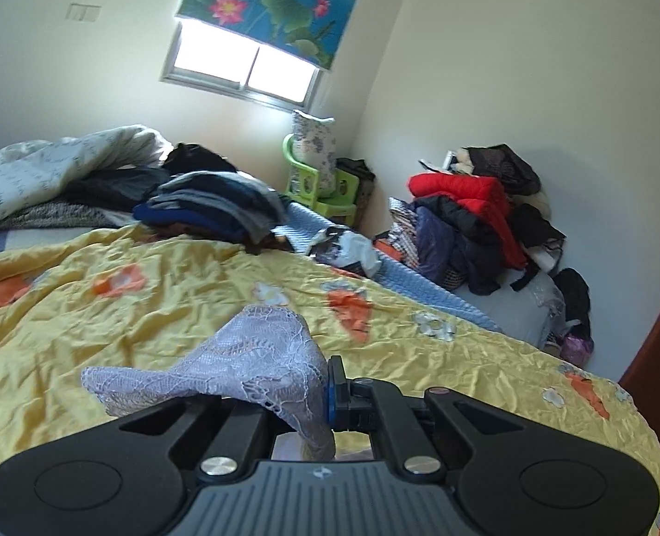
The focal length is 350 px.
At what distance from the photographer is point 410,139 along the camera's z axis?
241.9 cm

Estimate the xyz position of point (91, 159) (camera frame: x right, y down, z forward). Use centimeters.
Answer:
(-63.3, -29.8, 73.4)

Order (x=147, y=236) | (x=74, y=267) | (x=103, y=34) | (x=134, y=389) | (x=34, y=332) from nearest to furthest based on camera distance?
1. (x=134, y=389)
2. (x=34, y=332)
3. (x=74, y=267)
4. (x=147, y=236)
5. (x=103, y=34)

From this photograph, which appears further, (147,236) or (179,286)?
(147,236)

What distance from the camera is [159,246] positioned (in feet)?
1.706

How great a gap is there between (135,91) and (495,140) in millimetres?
2192

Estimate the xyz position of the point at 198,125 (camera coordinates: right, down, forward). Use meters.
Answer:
(-0.781, -0.863, 1.852)

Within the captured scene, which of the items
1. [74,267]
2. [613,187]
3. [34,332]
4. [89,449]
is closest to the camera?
[89,449]

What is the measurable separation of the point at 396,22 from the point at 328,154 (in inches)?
59.39

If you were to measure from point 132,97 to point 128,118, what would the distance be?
4.71 inches

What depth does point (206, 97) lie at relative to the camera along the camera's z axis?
179.4 centimetres

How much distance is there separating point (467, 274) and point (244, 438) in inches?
61.60

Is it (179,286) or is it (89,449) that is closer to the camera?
(89,449)

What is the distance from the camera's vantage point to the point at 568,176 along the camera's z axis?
1.681 metres

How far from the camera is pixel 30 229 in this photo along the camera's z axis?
21.33 inches

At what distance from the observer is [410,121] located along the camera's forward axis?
240.9 centimetres

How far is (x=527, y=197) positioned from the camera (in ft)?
5.284

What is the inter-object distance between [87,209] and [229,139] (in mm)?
1549

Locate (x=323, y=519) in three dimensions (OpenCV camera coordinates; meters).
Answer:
(-0.001, 0.041, 0.046)

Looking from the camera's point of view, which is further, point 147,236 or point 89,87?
point 89,87

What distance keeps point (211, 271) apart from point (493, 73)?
2.338 meters

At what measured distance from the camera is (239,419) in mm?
75

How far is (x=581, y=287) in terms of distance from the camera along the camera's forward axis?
1.603m
